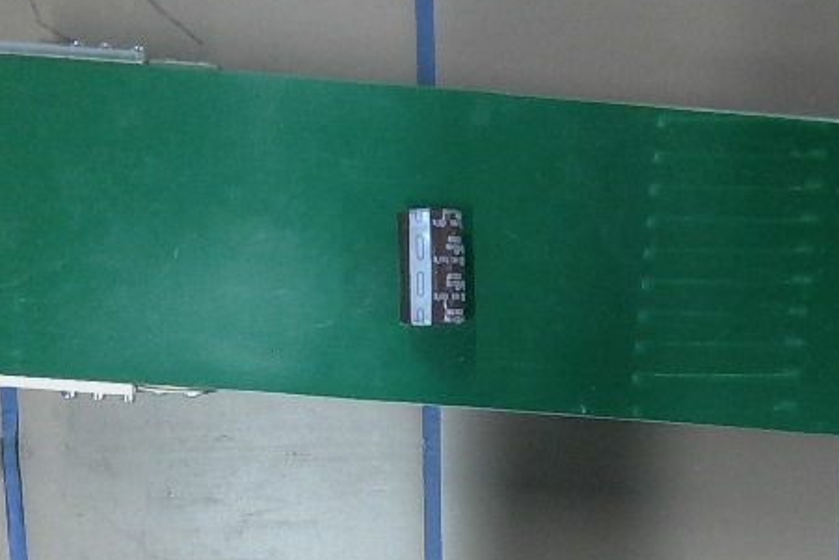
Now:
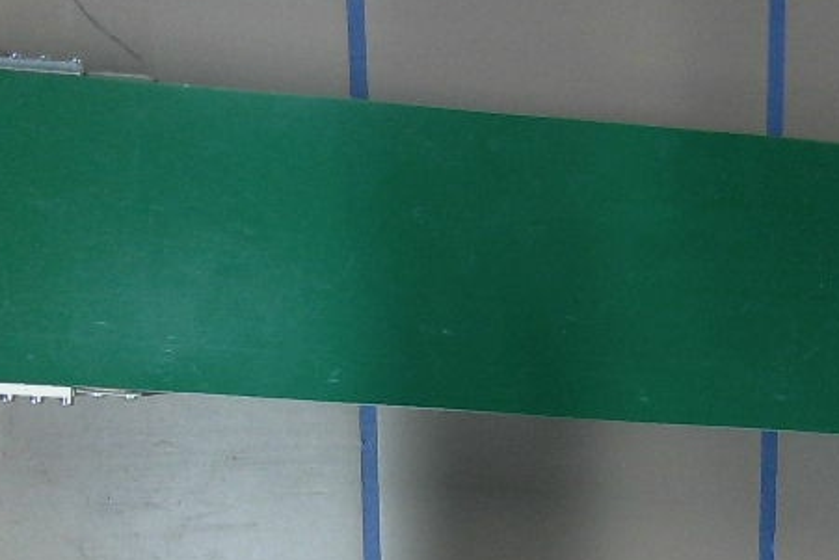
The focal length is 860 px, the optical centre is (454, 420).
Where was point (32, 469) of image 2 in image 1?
[94, 462]
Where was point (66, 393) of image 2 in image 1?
[127, 390]
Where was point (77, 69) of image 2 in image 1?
[138, 57]
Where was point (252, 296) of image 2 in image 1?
[315, 292]
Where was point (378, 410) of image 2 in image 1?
[437, 408]
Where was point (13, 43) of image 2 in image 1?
[75, 29]
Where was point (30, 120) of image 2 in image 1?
[92, 110]
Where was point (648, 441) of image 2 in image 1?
[722, 442]
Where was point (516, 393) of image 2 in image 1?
[587, 393]
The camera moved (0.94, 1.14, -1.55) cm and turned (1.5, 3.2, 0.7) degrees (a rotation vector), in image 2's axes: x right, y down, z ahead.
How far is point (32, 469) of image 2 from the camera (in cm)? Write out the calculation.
In image 1: (94, 462)
Lens distortion: small
Without the rotation = (94, 462) rotated by (-1.5, -3.2, -0.7) degrees = (36, 491)
Parallax in y = 491 − 469 = 22 px
Pixels from centre = 491 − 420 = 71 px
Depth = (focal length × move down − pixels from centre × move ahead) ÷ parallax = (860 × 1.14 − 71 × (-1.55)) ÷ 22 = (980.4 − (-110.05)) ÷ 22 = 1090.45 ÷ 22 = 49.6 cm
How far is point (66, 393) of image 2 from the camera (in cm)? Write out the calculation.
In image 1: (127, 390)
Lens distortion: small
Without the rotation = (127, 390) rotated by (-1.5, -3.2, -0.7) degrees = (71, 416)
Parallax in y = 416 − 393 = 23 px
Pixels from centre = 416 − 420 = -4 px
Depth = (focal length × move down − pixels from centre × move ahead) ÷ parallax = (860 × 1.14 − (-4) × (-1.55)) ÷ 23 = (980.4 − 6.2) ÷ 23 = 974.2 ÷ 23 = 42.4 cm
